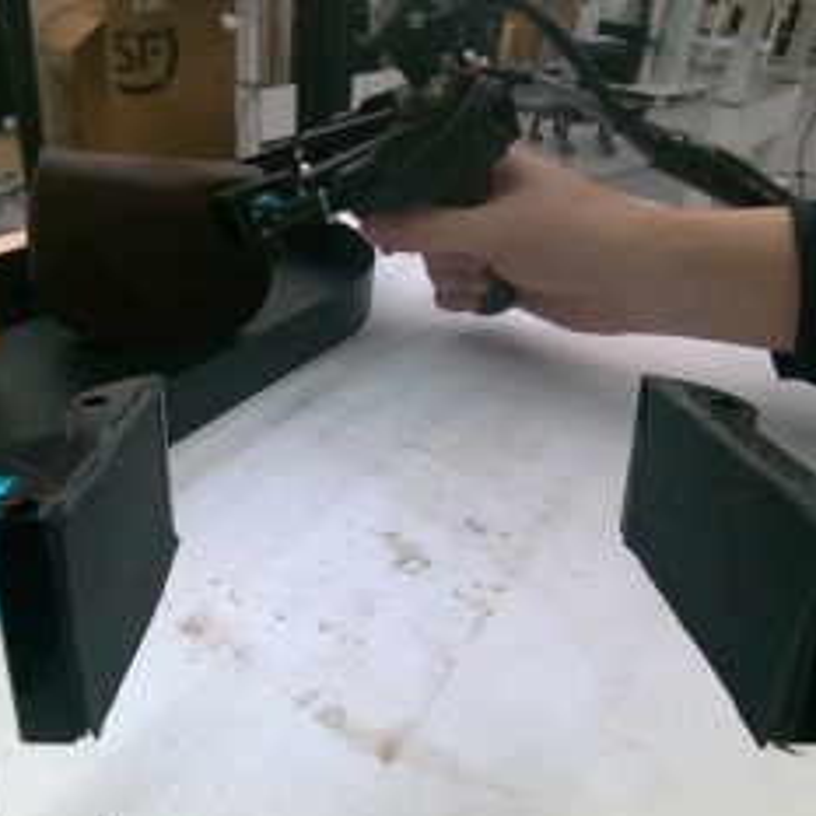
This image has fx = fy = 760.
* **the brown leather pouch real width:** 10.3 centimeters.
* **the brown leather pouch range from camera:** 34.3 centimeters.
